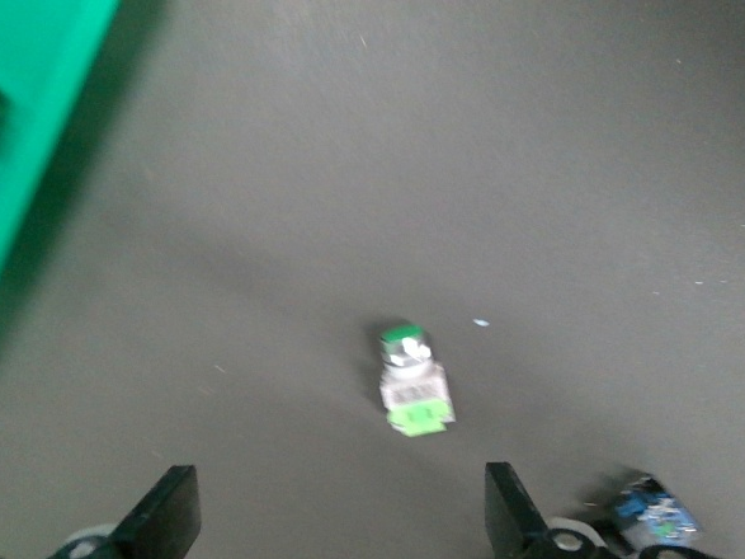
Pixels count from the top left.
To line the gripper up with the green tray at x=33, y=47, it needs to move 18.9 cm to the left.
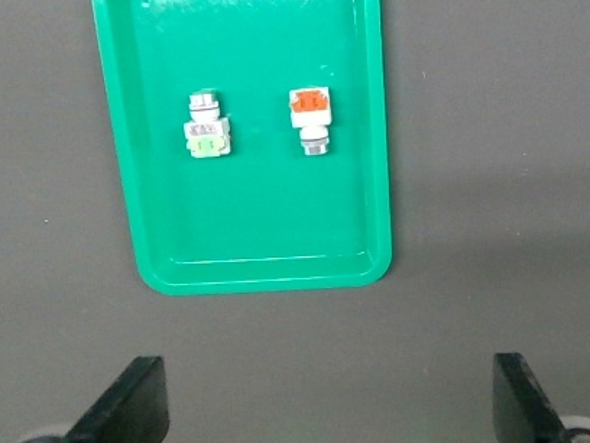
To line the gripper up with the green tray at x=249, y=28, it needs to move 10.5 cm to the left.
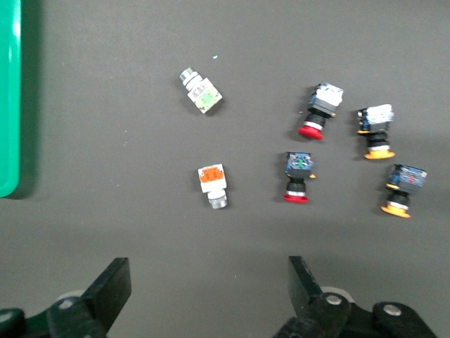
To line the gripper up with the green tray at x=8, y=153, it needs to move 32.7 cm to the left.
